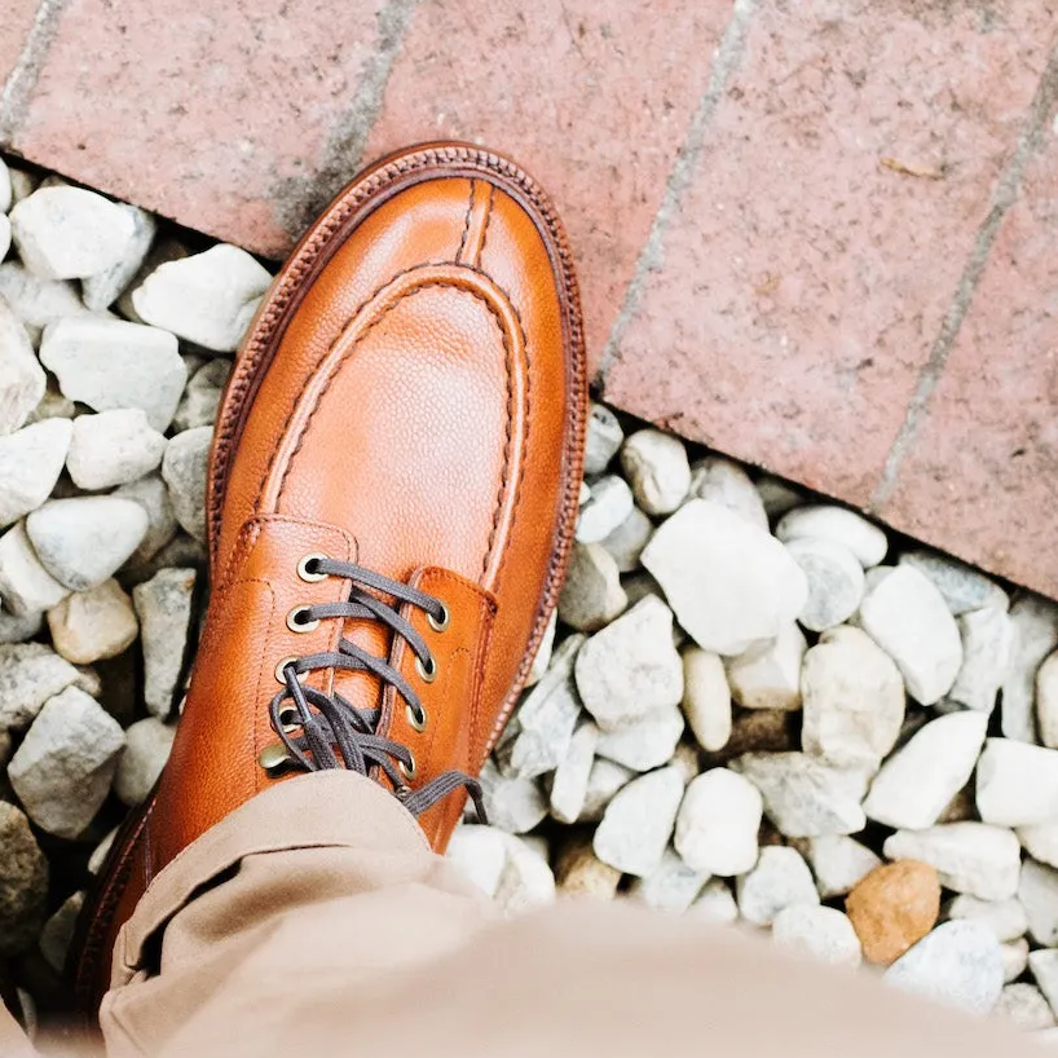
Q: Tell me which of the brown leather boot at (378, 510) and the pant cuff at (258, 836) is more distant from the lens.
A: It would be the brown leather boot.
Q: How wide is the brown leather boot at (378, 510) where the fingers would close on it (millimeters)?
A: The brown leather boot at (378, 510): about 116 mm.
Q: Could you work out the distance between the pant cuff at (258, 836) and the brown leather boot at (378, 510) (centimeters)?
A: Roughly 15.3 cm.
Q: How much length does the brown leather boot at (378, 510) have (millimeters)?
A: Probably 295 mm.
